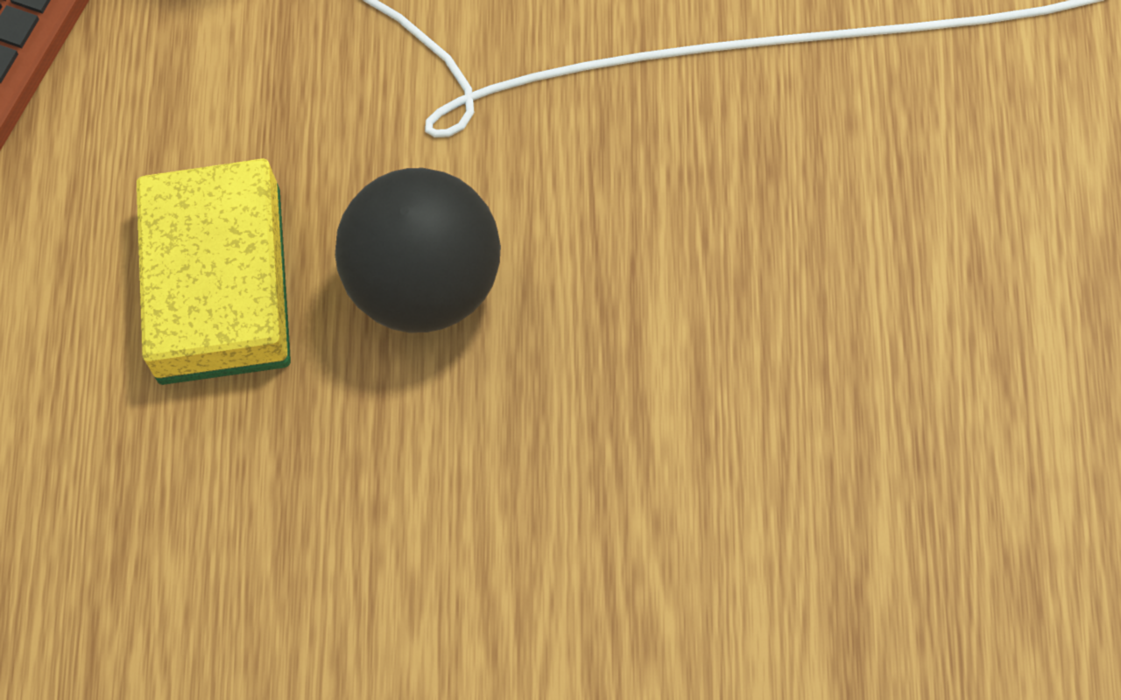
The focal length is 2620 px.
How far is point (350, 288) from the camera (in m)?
1.040
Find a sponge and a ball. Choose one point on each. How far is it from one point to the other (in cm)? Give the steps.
Sponge: pixel (212, 272), depth ≈ 106.8 cm
Ball: pixel (418, 250), depth ≈ 102.0 cm
Difference across the image ≈ 8.7 cm
Depth difference = 106.8 - 102.0 = 4.8 cm
Straight-line distance = √(difference across the image² + depth difference²) = √(8.7² + 4.8²) = 9.9 cm
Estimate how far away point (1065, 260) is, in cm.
105.8
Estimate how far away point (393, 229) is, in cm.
102.2
